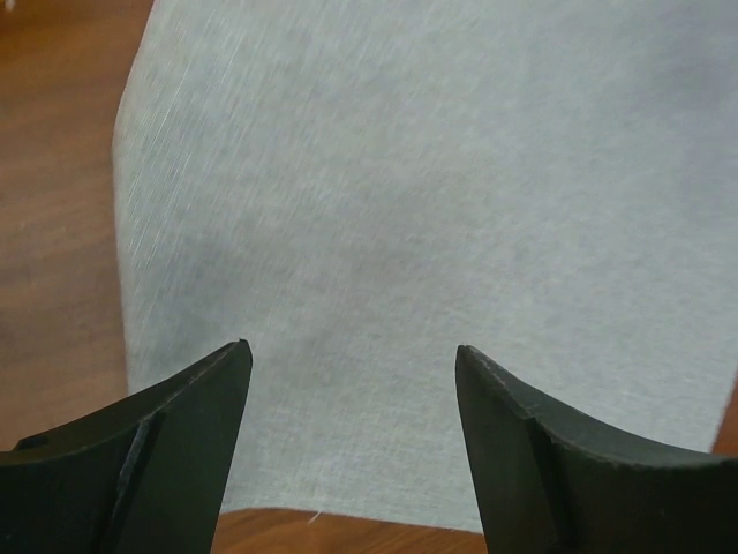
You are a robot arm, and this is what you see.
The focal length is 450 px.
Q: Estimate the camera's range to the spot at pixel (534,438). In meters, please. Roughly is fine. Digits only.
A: 0.08
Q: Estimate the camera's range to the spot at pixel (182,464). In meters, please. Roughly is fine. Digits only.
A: 0.10
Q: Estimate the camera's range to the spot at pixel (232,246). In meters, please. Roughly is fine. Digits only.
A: 0.25
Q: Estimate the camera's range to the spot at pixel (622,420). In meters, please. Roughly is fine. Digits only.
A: 0.35
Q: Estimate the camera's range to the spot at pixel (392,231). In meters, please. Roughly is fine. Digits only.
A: 0.28
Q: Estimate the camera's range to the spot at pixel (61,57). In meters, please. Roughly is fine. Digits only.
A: 0.22
